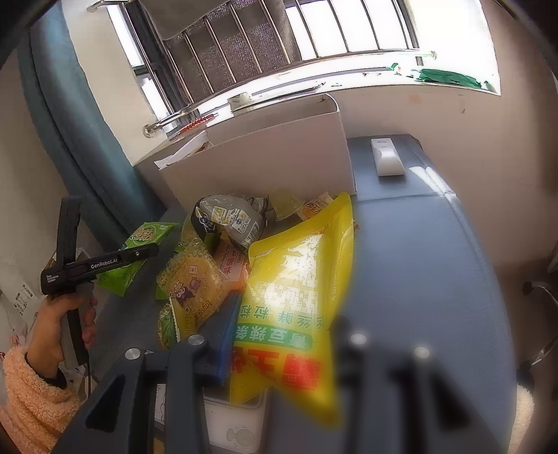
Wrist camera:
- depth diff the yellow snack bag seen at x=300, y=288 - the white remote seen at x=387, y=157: -19.6 centimeters
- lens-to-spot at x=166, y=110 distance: 90.5 centimeters
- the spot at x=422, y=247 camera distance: 19.1 centimeters
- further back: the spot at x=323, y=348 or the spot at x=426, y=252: The spot at x=426, y=252
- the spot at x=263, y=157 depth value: 27.4 centimeters
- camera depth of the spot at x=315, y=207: 26.6 centimeters
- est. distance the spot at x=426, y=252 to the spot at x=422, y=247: 0.7 centimeters
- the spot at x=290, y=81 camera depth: 83.6 centimeters
